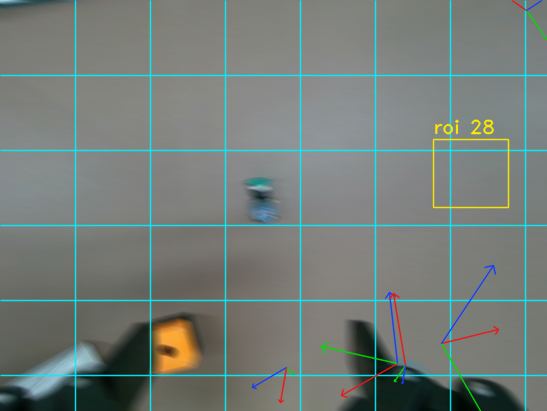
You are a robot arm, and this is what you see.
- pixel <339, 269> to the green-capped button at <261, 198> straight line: 20.8 cm
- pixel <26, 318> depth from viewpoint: 65.8 cm
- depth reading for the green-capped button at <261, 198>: 61.1 cm
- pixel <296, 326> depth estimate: 66.1 cm
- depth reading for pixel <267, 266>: 64.7 cm
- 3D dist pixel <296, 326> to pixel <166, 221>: 33.0 cm
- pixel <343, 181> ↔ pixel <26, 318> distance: 68.4 cm
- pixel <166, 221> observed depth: 63.6 cm
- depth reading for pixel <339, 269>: 64.7 cm
